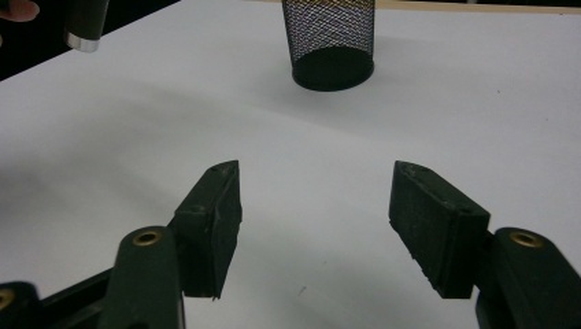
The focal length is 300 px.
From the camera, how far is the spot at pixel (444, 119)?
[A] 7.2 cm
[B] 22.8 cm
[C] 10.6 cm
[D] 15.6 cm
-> B
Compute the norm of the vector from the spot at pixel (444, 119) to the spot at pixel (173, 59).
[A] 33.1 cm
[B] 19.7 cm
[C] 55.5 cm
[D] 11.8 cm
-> A
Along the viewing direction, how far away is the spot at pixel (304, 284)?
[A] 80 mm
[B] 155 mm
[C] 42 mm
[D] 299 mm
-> B
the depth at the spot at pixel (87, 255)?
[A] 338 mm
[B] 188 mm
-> B
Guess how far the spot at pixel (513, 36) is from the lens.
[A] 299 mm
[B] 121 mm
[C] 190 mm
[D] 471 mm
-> A
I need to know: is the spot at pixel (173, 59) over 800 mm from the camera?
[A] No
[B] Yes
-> A
